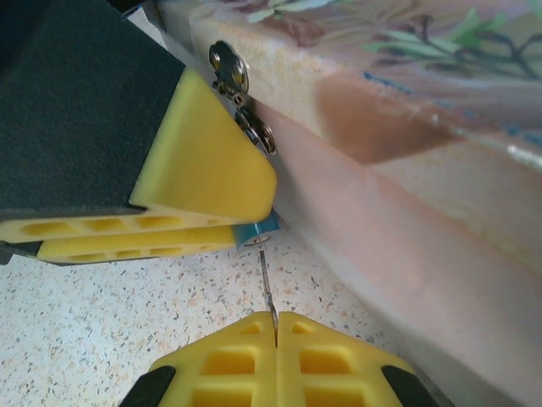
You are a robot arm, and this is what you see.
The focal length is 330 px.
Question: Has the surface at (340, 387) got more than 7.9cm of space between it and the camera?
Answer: nope

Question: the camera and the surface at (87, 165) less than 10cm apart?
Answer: yep

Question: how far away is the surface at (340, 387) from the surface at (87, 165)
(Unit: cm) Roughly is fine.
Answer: 6

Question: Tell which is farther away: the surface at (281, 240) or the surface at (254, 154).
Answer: surface at (281, 240)

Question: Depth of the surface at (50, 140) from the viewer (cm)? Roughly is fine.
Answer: 7

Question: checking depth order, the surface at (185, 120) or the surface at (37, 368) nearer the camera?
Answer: surface at (185, 120)

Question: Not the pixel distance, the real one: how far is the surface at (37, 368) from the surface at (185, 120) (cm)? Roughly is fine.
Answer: 21

